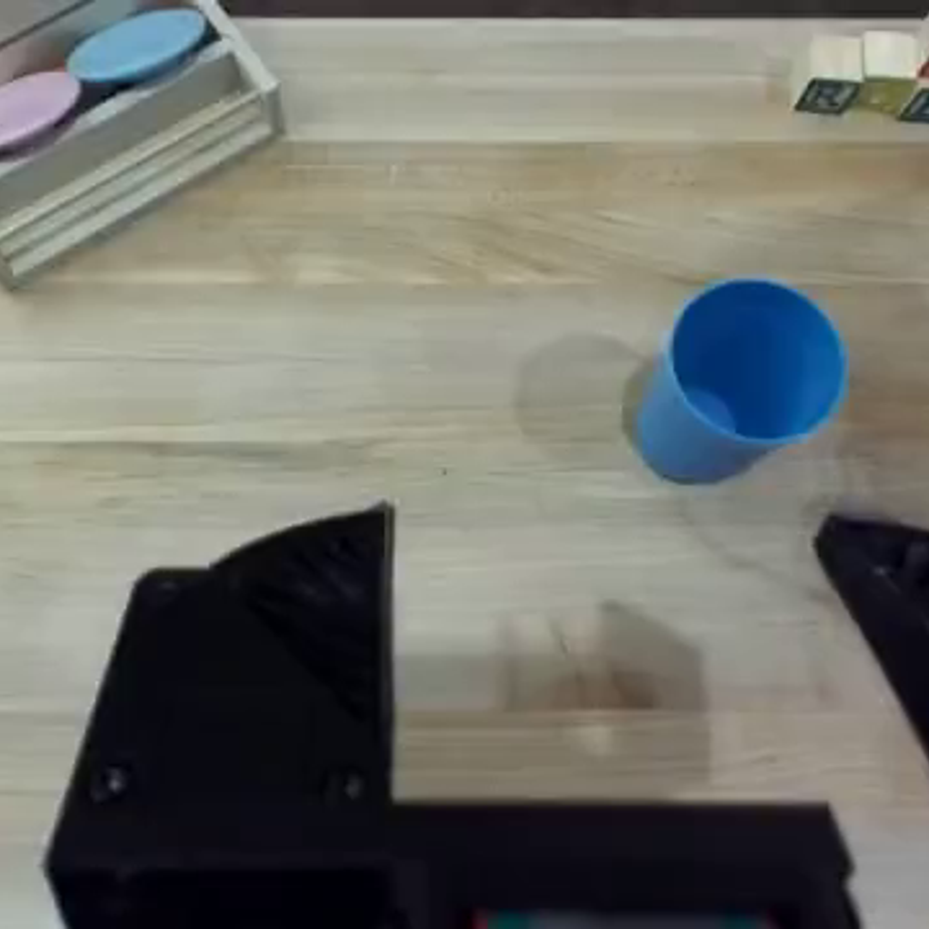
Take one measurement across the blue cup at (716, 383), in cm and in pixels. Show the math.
True size ≈ 11.3 cm
Opposite edges: (630, 431), (831, 321)
Size in the image = √((831 - 630)² + (431 - 321)²) = 229 px
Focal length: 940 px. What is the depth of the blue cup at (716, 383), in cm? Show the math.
Distance from the camera = focal length · true size / size in the image = 940 · 11.3 / 229 = 46.4 cm
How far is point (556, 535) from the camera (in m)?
0.48
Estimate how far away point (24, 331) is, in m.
0.54
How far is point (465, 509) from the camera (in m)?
0.49
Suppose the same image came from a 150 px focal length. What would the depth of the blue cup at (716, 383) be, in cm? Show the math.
Distance from the camera = focal length · true size / size in the image = 150 · 11.3 / 229 = 7.4 cm
